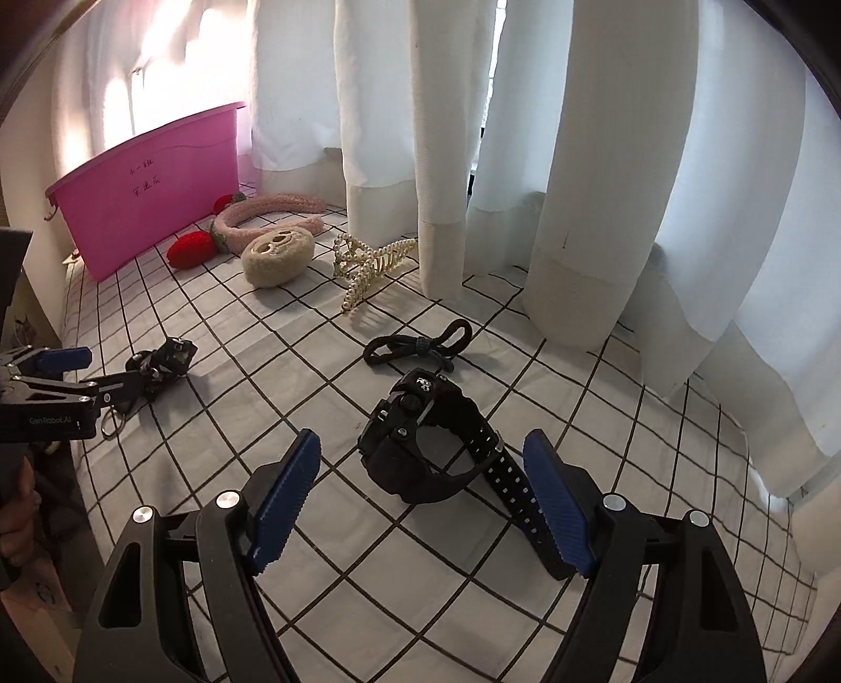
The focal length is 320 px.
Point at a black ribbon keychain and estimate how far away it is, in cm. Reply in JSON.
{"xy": [401, 344], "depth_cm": 22.5}
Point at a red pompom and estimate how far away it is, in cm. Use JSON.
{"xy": [191, 250], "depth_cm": 28.9}
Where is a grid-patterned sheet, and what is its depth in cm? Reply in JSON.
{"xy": [383, 589], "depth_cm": 12.5}
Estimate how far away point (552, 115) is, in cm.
20.6
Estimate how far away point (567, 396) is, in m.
0.21
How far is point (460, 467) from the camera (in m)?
0.17
